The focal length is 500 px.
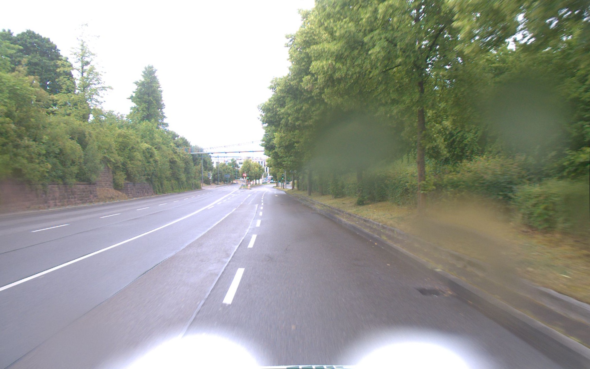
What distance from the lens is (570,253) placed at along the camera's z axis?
23.8 feet

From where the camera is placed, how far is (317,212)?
27.0 meters

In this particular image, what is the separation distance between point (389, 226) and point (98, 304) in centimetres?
924

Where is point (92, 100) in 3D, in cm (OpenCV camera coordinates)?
(-1510, -559, 3609)

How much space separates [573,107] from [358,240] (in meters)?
7.65

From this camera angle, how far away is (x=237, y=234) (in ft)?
49.5

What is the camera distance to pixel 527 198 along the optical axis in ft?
32.9

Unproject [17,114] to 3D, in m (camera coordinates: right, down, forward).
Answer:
(-14.33, -3.23, 25.20)

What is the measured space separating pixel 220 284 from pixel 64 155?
81.6 feet

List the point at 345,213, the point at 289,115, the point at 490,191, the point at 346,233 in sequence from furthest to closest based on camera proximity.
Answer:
the point at 289,115 > the point at 345,213 > the point at 346,233 > the point at 490,191

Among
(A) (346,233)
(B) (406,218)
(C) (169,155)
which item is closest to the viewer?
(B) (406,218)

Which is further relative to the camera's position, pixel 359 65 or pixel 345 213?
pixel 345 213

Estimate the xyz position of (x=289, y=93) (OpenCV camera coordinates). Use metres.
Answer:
(-0.49, -3.87, 23.01)

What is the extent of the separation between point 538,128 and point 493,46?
9.17m

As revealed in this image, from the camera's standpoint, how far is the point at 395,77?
15.4 m

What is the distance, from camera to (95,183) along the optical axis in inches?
1259

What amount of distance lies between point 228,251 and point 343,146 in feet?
36.0

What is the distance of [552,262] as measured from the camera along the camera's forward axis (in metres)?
6.71

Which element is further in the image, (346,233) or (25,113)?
(25,113)

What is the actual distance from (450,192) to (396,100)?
9.26 feet

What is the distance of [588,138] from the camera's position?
13297mm

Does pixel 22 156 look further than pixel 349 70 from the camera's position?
Yes

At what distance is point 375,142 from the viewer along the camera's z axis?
25449mm
